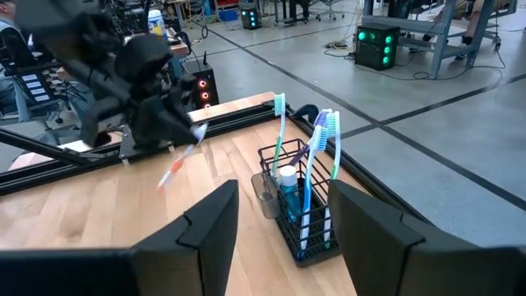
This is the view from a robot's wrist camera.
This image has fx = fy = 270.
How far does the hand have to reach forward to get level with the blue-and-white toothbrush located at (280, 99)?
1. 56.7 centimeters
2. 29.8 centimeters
2. 29.8 centimeters
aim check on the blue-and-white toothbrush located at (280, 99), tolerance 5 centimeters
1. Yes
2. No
1. Yes
